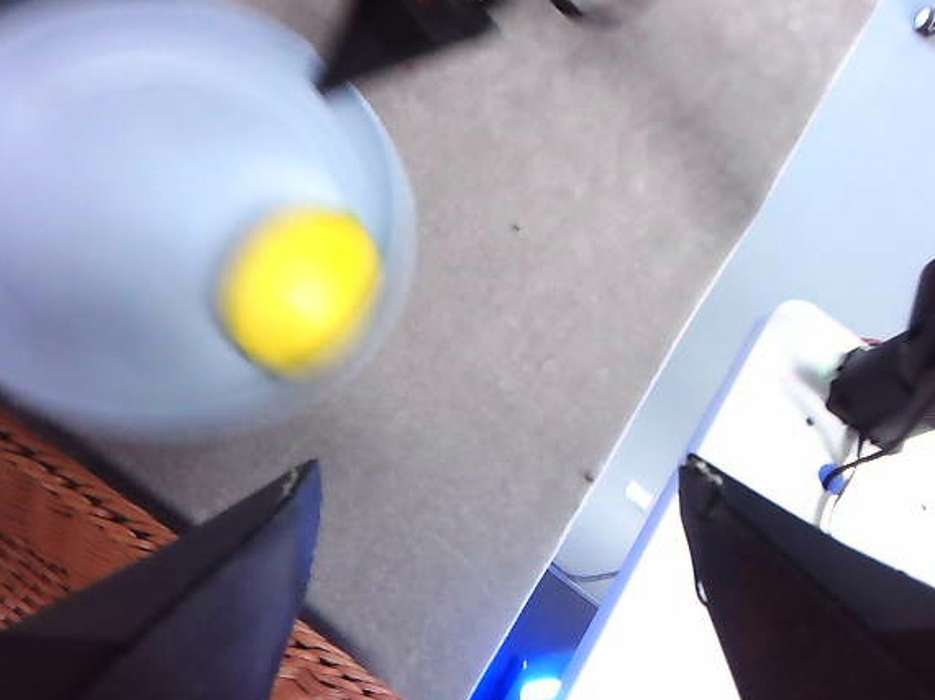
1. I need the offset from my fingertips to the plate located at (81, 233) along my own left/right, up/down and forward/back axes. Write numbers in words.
Left by seventeen centimetres, up by zero centimetres, forward by eighteen centimetres
